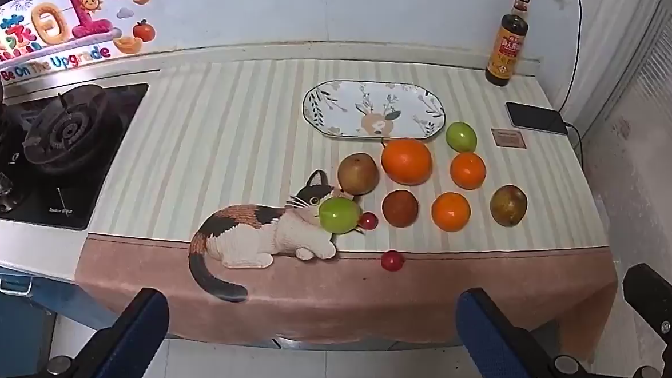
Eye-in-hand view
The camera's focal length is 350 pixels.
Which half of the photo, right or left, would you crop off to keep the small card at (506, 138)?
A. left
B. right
A. left

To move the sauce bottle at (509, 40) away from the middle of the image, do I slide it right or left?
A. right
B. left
A. right

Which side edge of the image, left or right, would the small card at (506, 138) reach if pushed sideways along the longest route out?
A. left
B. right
A. left

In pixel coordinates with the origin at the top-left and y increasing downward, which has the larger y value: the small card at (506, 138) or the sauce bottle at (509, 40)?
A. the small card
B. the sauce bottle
A. the small card

